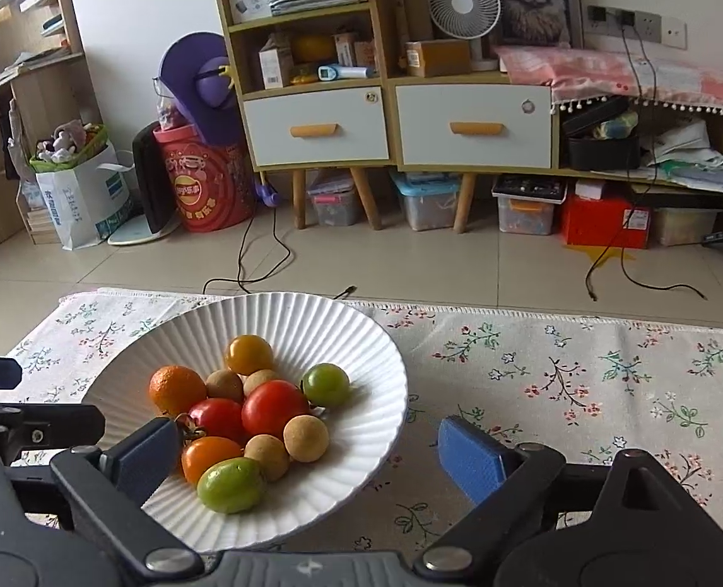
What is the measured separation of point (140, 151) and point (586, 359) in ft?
4.258

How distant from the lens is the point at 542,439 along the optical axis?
263mm

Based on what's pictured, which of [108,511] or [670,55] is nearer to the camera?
[108,511]

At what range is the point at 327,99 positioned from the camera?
41.50 inches

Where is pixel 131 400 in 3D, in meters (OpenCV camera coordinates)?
(-0.154, 0.071, 0.284)

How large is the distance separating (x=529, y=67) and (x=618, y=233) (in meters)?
0.449

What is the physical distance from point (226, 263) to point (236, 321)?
91.7cm

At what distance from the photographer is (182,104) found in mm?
1152

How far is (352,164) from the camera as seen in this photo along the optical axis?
114.2 centimetres

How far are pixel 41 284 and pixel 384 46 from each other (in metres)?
1.262

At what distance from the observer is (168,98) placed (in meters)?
1.254

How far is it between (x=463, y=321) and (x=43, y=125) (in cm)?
170.9

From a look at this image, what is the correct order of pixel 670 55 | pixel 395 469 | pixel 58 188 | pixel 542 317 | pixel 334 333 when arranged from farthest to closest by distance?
pixel 58 188, pixel 670 55, pixel 542 317, pixel 334 333, pixel 395 469

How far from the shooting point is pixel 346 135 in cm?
109.8

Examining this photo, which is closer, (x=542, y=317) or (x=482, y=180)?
(x=542, y=317)

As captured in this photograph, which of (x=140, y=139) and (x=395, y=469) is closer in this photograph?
(x=395, y=469)

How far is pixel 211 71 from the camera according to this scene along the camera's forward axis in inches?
44.50

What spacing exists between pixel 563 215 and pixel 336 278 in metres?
0.607

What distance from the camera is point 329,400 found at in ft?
0.857

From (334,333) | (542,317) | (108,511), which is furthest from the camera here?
(542,317)

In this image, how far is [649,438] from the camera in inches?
9.67

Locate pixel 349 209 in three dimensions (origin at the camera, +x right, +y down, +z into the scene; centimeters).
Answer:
(-3.1, -22.7, 126.4)

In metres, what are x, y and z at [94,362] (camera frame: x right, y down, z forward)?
(-0.235, 0.060, 0.367)
